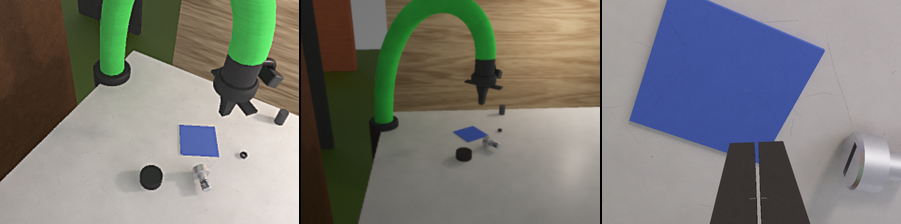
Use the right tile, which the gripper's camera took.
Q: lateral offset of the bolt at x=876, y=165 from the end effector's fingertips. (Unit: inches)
2 inches to the right.

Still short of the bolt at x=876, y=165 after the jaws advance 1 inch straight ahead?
Yes.

